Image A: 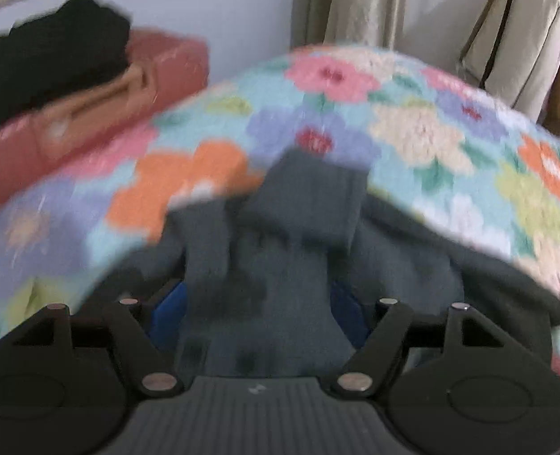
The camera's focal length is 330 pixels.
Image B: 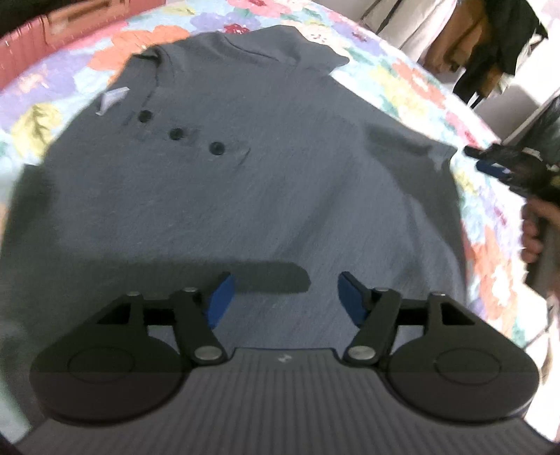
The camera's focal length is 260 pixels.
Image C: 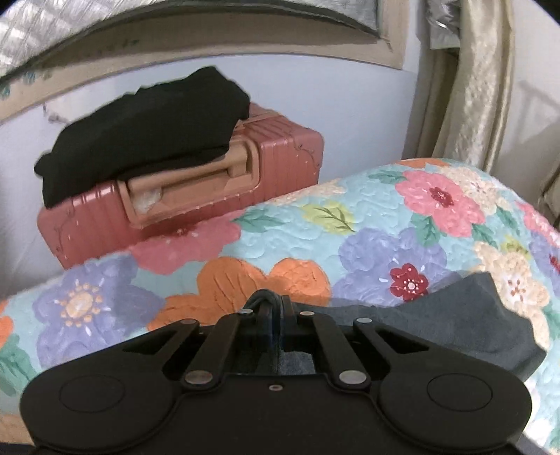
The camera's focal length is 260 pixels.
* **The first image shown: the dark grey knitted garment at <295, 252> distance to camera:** 245 mm
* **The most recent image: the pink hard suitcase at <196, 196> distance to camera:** 314 mm
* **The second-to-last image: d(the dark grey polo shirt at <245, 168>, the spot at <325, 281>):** 97 mm
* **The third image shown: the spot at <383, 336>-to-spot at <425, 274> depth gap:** 162 mm
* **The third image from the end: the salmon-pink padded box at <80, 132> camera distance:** 351 mm
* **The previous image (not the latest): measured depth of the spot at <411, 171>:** 256 mm
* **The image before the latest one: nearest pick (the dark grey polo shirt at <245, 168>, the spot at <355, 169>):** the dark grey polo shirt at <245, 168>
